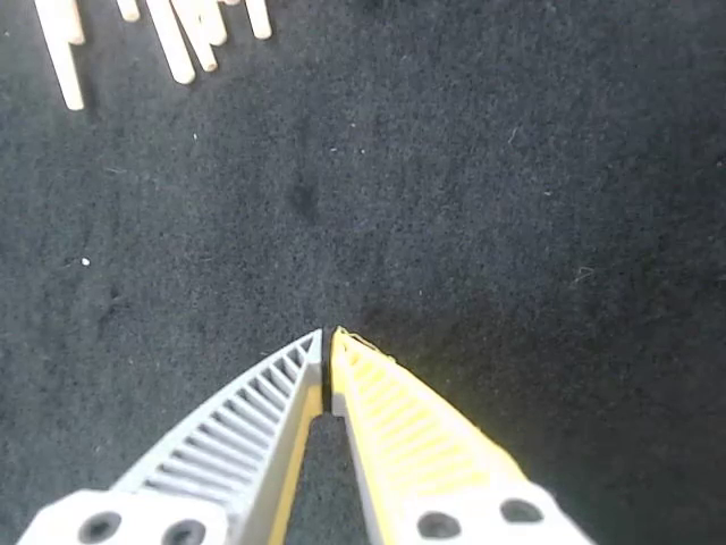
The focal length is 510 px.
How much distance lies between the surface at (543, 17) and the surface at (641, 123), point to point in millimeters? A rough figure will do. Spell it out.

forty-one millimetres

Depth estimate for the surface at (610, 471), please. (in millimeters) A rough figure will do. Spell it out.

one hundred forty millimetres

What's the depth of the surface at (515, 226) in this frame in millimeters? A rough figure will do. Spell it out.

one hundred forty-six millimetres

